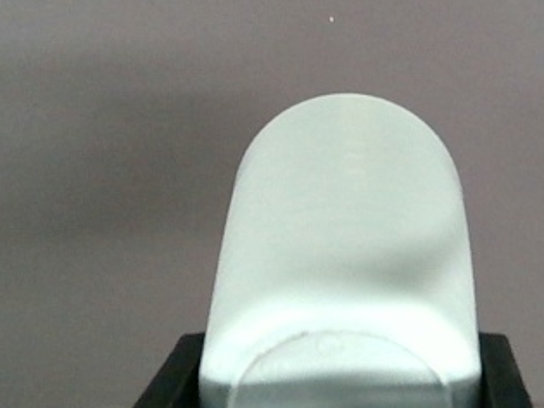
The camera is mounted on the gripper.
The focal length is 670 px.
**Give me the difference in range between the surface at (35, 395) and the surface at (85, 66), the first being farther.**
0.120 m.

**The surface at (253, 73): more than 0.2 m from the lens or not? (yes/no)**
Yes.

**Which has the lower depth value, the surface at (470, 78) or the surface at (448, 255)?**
The surface at (448, 255).

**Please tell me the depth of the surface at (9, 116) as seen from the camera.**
0.446 m.

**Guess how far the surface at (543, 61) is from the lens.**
0.399 m.

